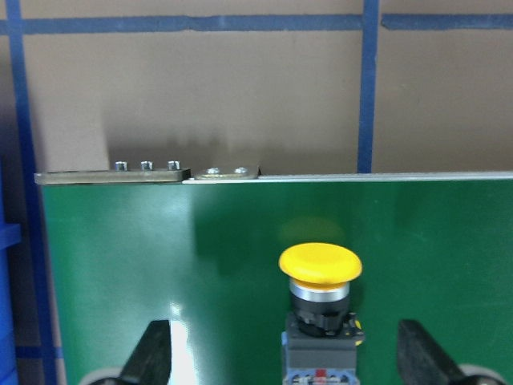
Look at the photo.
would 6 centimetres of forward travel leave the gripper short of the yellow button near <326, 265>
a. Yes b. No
b
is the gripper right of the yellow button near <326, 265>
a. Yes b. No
b
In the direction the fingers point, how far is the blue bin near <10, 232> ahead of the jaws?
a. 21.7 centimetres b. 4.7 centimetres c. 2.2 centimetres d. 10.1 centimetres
d
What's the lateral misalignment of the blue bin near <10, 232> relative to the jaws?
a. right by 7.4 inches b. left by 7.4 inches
b
